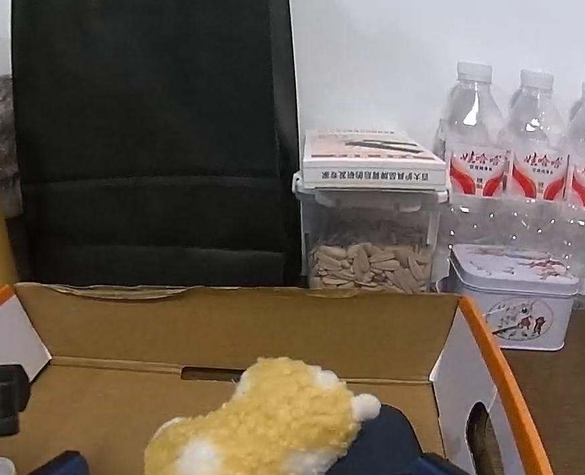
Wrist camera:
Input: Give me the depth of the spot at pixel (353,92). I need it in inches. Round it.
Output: Roughly 18 inches.
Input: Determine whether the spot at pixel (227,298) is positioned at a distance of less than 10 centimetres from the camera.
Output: No.
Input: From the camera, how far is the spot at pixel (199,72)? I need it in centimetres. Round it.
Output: Its depth is about 37 centimetres.
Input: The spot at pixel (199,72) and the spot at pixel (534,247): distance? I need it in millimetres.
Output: ~333 millimetres
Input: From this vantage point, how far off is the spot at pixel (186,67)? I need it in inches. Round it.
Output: The camera is 15 inches from the spot at pixel (186,67).
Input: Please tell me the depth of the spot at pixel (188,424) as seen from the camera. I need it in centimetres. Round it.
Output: Maybe 20 centimetres.
